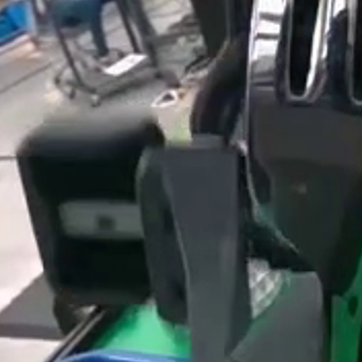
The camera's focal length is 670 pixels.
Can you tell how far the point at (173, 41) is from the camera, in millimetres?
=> 5707mm.
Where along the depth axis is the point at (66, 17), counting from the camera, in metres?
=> 5.591m.
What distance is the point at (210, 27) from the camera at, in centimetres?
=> 539.5cm.
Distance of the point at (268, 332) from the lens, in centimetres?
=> 8.1cm.
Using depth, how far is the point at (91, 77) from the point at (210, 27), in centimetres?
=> 110.8cm.
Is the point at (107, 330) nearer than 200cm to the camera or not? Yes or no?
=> Yes.
